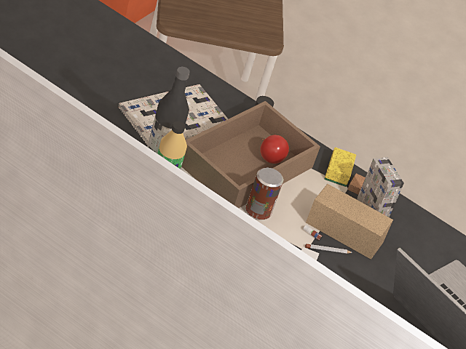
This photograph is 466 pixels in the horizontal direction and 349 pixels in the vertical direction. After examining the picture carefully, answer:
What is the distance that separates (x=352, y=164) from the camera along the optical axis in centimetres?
361.9

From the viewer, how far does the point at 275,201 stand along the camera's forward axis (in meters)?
3.422

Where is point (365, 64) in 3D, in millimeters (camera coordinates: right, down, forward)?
(529, -440, 5630)

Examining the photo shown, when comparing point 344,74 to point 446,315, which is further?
point 344,74

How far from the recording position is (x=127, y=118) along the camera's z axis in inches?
142.13

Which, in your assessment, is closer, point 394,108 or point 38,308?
point 38,308

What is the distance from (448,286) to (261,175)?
53.0 cm

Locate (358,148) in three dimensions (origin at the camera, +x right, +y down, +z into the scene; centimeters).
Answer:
(46.6, -9.6, 523.9)

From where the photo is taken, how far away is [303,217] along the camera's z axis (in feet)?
11.461

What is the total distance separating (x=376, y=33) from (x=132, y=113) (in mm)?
2388

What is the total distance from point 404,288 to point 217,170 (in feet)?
1.761

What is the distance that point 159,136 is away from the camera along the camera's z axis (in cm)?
341.2

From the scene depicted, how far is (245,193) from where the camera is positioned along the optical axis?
3.439 metres

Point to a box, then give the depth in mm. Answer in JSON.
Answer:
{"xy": [349, 221], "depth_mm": 3410}

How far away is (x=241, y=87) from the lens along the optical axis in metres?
5.339

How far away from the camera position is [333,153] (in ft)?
11.921

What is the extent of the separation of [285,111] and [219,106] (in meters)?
1.583

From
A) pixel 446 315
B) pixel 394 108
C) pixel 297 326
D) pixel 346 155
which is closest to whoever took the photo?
pixel 297 326
